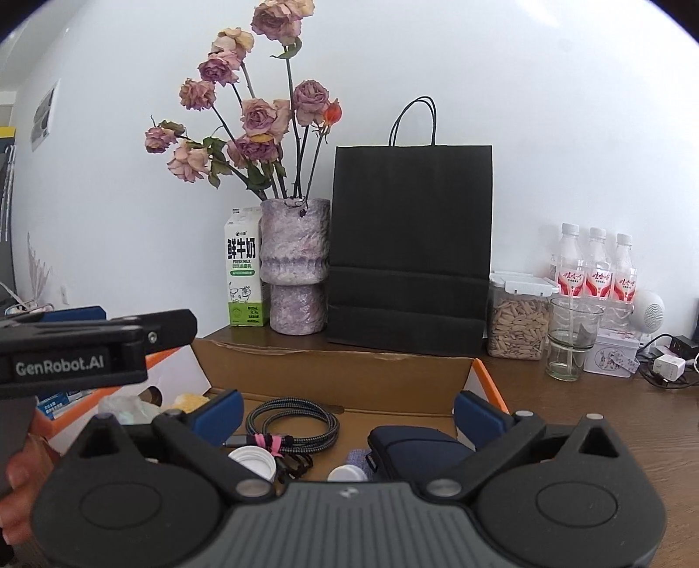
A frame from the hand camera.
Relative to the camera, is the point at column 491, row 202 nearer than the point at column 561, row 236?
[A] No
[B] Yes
B
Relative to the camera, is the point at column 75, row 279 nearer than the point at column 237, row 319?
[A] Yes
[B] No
B
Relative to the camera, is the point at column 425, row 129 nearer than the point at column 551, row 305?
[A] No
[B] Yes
A
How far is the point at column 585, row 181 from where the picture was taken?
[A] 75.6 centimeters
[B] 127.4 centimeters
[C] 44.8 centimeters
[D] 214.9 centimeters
C
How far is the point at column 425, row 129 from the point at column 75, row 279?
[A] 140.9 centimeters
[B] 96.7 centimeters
A
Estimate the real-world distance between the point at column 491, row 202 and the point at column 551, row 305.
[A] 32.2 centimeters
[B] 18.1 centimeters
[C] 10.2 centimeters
B
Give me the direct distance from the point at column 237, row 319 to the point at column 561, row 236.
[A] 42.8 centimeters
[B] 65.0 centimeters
B
